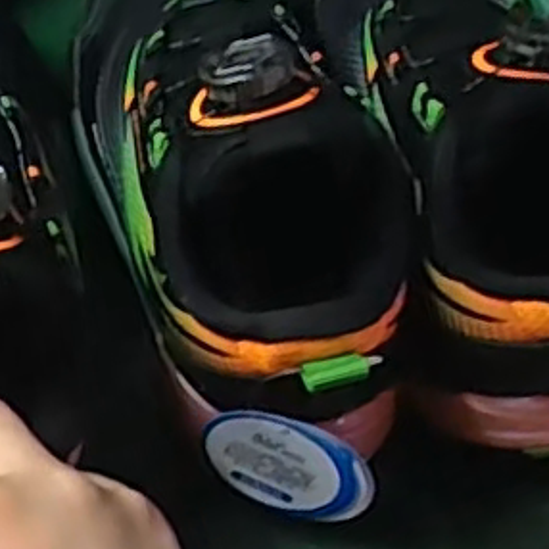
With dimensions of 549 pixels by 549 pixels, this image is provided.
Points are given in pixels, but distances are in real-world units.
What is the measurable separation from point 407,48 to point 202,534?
187 mm

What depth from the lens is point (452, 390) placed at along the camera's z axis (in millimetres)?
365

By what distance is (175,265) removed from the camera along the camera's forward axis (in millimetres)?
327

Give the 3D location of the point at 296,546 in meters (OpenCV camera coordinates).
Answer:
(0.008, 0.096, 0.378)

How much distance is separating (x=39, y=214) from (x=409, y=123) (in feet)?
0.411

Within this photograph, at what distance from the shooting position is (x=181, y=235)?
32.7 cm

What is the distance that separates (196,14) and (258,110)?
84 millimetres

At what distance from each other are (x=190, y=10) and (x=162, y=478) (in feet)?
0.562

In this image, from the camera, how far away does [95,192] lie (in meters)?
0.410

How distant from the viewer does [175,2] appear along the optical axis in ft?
1.329

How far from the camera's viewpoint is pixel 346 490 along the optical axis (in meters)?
0.340

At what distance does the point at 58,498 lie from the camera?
0.239 m

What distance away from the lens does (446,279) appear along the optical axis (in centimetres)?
33.8

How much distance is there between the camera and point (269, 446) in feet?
1.107

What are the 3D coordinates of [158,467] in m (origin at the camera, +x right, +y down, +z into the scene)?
(-0.042, 0.070, 0.384)

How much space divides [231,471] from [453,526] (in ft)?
0.286

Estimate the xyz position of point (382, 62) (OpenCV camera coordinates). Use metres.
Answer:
(0.038, -0.074, 0.384)

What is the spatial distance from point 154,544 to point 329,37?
23.9cm
